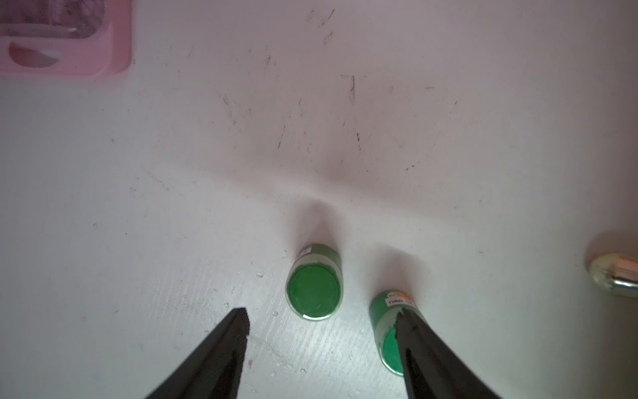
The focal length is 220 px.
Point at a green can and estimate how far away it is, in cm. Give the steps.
Pixel: (315, 279)
Endpoints: (286, 281), (342, 281)
Apparent size = 342 - 286 = 56 px
Actual size ≈ 3.2 cm
Depth = focal length * actual size / apparent size = 220 * 3.2 / 56 = 12.6 cm
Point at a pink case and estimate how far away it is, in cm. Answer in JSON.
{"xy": [96, 56], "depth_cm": 14.3}
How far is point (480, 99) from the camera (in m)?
0.146
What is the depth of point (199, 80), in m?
0.153
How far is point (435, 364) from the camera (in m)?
0.066
